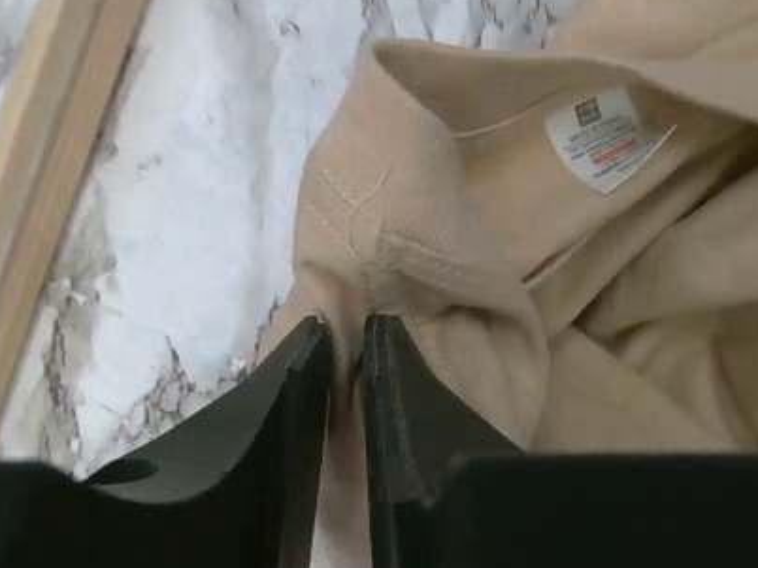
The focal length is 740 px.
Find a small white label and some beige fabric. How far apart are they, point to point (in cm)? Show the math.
Small white label: at (598, 134), depth ~ 18.9 cm
Beige fabric: at (749, 297), depth ~ 19.1 cm
Offset in the image plane ~ 5.8 cm
Depth offset = 19.1 - 18.9 = 0.2 cm
Distance = sqrt(offset in the image plane**2 + depth offset**2) = sqrt(5.8**2 + 0.2**2) = 5.8 cm
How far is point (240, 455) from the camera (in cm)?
7.9
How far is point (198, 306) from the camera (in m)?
0.291
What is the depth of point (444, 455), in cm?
7.9
